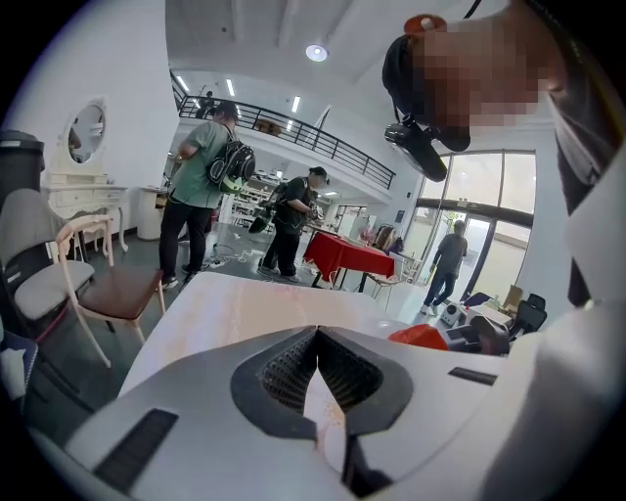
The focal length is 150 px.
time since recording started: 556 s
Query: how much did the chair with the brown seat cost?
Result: i can't tell what the chair cost from a photo.
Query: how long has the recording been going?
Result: 556 seconds
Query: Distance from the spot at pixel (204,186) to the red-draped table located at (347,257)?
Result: 140 centimeters
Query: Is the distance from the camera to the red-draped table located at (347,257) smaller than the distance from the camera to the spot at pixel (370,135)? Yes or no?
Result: yes
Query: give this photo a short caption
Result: gripper view of people in a bright hall
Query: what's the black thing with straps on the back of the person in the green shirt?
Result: a backpack
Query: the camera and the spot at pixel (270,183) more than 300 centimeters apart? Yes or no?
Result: yes
